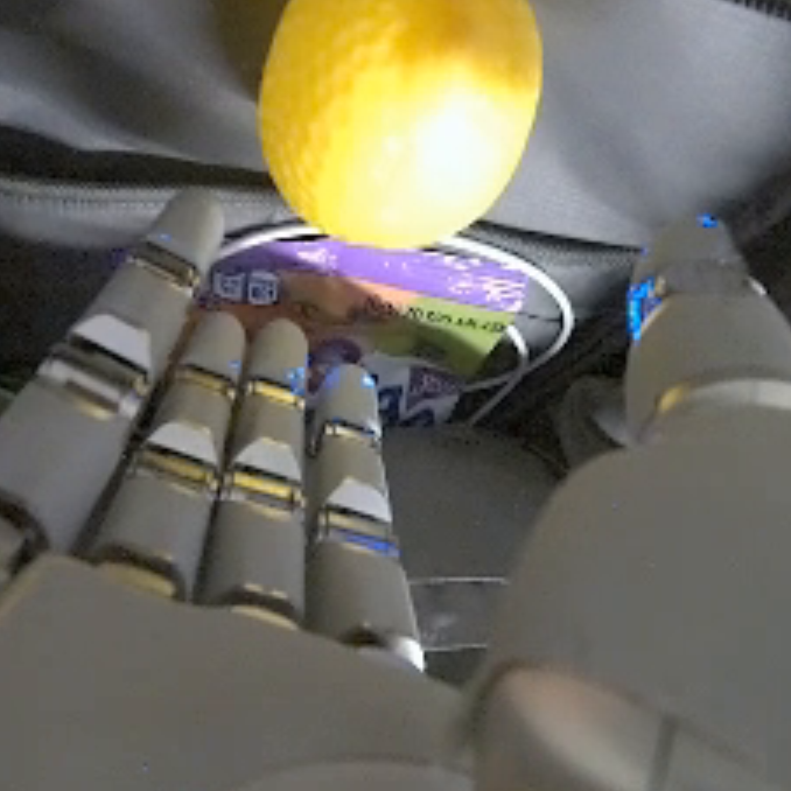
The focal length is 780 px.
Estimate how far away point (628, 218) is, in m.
0.237
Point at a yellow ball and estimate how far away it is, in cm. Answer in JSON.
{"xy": [407, 50], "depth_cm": 14.2}
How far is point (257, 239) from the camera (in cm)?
24.7
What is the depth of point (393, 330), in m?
0.286
